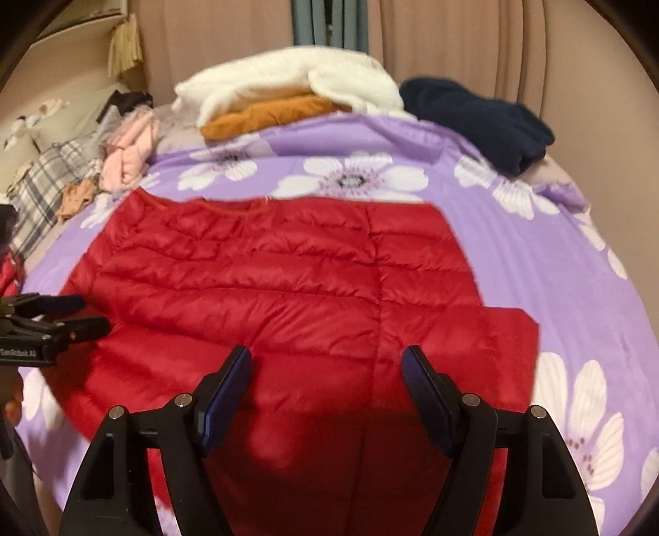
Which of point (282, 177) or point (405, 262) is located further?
point (282, 177)

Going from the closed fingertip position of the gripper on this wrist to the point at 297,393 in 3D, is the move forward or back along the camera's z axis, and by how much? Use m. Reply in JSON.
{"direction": "back", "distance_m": 0.027}

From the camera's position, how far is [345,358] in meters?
0.113

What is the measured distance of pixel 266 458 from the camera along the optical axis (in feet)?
0.277

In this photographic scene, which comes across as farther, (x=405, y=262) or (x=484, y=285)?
(x=484, y=285)

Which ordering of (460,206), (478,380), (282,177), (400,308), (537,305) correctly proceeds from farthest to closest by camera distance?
(282,177) → (460,206) → (537,305) → (400,308) → (478,380)

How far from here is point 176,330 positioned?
0.414 feet

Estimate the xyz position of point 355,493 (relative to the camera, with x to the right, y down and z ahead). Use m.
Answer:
(0.010, 0.082, 0.076)

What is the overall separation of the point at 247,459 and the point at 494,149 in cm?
46.7

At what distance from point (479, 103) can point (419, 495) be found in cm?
51.9

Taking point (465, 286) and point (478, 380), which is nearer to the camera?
point (478, 380)

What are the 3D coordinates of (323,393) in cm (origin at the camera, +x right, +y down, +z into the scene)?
(-0.3, 4.6, 10.2)

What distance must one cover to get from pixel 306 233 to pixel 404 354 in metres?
0.092

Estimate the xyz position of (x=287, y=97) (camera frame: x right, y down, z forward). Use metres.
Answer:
(-0.083, -0.369, 0.402)

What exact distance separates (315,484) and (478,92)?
4.249 ft

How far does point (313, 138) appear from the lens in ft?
1.294

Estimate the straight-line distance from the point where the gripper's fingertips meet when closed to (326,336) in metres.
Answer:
0.017

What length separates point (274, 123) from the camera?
1.328 ft

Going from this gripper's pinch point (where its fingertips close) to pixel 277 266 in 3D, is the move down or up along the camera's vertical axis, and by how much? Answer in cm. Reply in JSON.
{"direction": "up", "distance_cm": 4.7}

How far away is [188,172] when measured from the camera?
17.64 inches

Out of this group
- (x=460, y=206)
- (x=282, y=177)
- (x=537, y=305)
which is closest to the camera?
(x=537, y=305)

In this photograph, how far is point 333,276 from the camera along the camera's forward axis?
13.8 centimetres

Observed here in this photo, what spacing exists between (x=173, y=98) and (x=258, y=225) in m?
1.471

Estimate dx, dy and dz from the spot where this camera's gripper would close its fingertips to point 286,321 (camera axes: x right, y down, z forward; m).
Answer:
(-0.022, -0.019, -0.007)

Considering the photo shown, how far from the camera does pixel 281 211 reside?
0.563ft

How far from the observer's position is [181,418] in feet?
0.197

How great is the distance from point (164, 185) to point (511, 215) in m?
0.627
